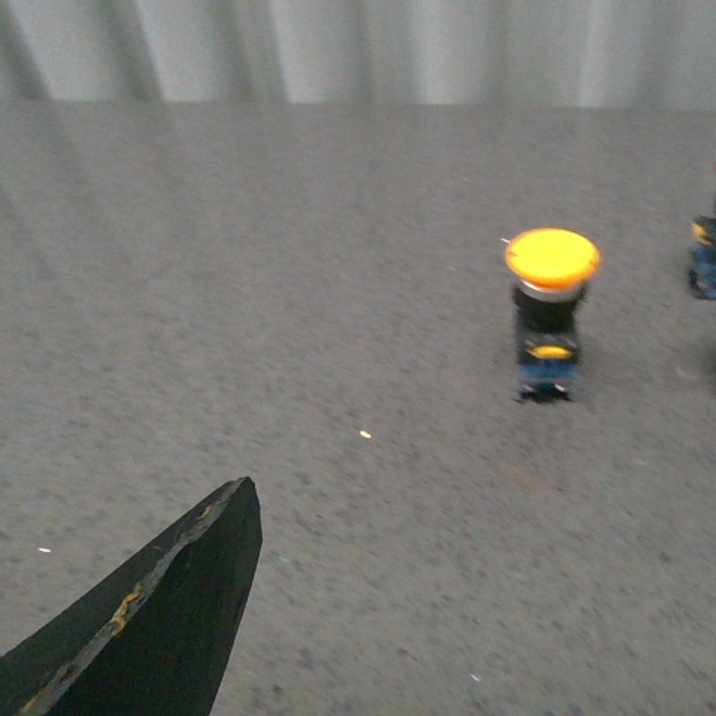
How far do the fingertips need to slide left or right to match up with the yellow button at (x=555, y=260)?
right 40 mm

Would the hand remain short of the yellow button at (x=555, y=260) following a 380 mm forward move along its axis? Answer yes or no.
no

